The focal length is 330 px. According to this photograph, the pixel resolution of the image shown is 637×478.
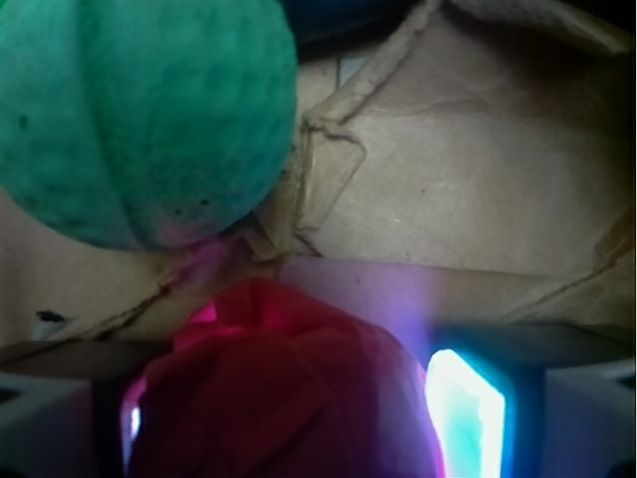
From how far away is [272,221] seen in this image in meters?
0.060

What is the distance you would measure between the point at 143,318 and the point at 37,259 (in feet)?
0.079

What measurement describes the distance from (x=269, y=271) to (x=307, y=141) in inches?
0.97

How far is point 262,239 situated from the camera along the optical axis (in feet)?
0.199

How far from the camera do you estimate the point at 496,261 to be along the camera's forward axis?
0.198ft

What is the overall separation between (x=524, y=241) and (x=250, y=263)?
2.02 inches

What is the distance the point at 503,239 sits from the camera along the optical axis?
0.060 metres

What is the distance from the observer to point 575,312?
0.061 meters

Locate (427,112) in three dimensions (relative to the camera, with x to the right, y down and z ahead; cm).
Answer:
(2.2, -2.3, 5.7)

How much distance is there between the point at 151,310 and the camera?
6.3 centimetres

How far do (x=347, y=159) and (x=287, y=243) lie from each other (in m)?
0.019

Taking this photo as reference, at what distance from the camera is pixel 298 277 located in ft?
0.201

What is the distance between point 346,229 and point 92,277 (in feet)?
0.163

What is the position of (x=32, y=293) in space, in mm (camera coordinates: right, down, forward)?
(-54, 10, 61)

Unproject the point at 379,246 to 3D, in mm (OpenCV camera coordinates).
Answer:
(14, 0, 61)

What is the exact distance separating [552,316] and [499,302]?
0.038ft

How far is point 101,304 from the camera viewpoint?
0.062 meters

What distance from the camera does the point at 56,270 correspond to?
0.061 m
